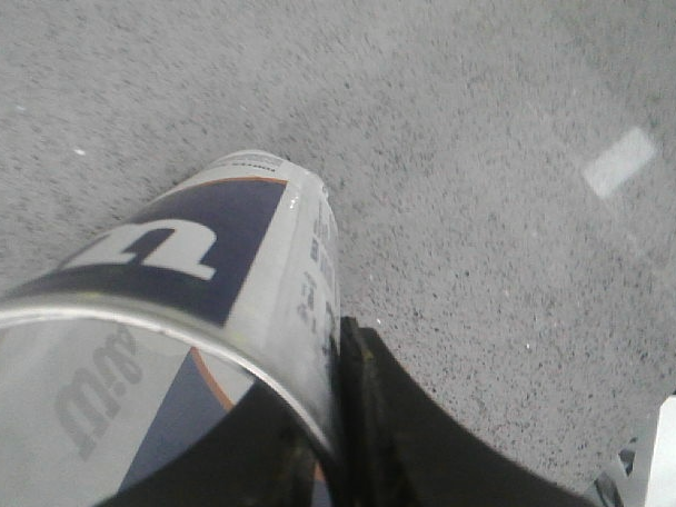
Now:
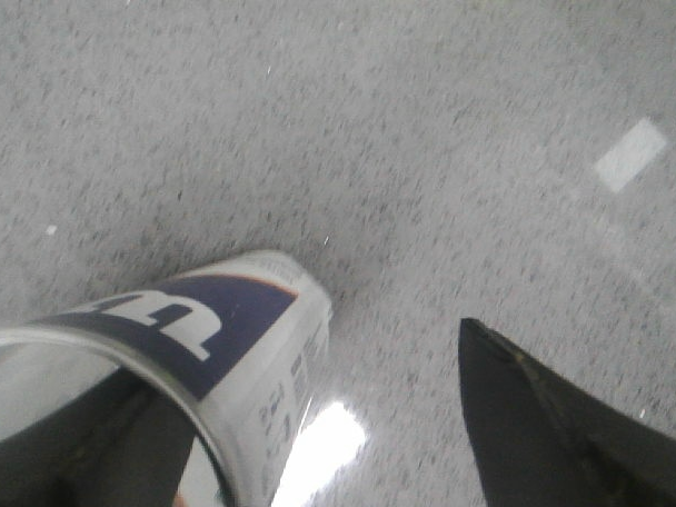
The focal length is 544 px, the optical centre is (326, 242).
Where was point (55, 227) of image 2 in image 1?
[85, 149]
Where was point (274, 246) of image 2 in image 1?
hidden
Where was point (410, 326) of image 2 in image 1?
[419, 270]
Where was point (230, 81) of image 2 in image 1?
[258, 30]
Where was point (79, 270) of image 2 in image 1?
[106, 191]
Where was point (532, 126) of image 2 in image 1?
[539, 95]
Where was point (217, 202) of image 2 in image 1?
[240, 140]
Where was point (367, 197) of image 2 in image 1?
[383, 147]
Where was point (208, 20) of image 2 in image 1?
out of view
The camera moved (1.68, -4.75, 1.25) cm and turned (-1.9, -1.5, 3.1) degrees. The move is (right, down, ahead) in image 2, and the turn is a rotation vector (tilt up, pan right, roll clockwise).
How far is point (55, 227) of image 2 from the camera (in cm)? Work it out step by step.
In image 1: (85, 149)
Lens distortion: small
Without the rotation = (85, 149) rotated by (1.9, 1.5, -3.1) degrees = (95, 144)
Parallax in y = 144 - 227 = -83 px
Pixels from centre = 144 - 242 = -98 px
Depth = (focal length · move down - pixels from centre · move ahead) / parallax = (544 · (-4.75) - (-98) · 1.25) / (-83) = (-2584 - (-122.5)) / (-83) = -2461.5 / (-83) = 29.7 cm
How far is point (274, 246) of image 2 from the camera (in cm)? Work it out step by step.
In image 1: hidden, so can't triangulate
Estimated depth ≈ 32.2 cm
